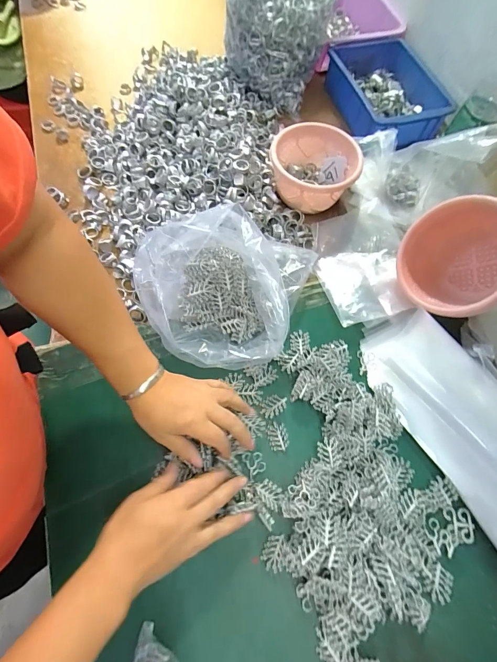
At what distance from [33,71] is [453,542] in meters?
1.098

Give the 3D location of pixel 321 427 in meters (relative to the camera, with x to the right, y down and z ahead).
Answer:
(0.096, 0.127, 0.417)

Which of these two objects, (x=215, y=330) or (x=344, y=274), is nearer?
(x=215, y=330)

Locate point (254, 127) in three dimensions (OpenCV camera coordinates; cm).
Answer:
(1.2, -39.4, 61.7)

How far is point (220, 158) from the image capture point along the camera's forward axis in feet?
1.780

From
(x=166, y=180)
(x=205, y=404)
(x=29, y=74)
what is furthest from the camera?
(x=29, y=74)

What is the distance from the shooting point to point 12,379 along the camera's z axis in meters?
0.223

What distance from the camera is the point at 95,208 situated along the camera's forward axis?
1.739 feet

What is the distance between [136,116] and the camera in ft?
1.986

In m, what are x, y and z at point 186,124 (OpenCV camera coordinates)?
(-0.113, -0.377, 0.581)

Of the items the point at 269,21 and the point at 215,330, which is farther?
the point at 269,21

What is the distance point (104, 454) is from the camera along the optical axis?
0.399 meters

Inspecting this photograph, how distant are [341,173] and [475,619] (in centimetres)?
64.8

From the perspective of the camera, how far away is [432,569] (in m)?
0.375

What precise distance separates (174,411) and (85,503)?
0.166m

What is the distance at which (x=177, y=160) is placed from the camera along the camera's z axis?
56.9 cm

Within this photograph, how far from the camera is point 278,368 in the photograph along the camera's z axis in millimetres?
445

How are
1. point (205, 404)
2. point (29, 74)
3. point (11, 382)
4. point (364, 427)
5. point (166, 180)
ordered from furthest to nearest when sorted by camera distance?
1. point (29, 74)
2. point (166, 180)
3. point (364, 427)
4. point (205, 404)
5. point (11, 382)

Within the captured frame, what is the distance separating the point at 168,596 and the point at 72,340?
0.300 meters

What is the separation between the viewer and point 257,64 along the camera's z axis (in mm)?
624

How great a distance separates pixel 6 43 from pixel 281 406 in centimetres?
123.6

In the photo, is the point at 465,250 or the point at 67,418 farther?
the point at 465,250

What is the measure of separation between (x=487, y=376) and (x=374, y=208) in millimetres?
306
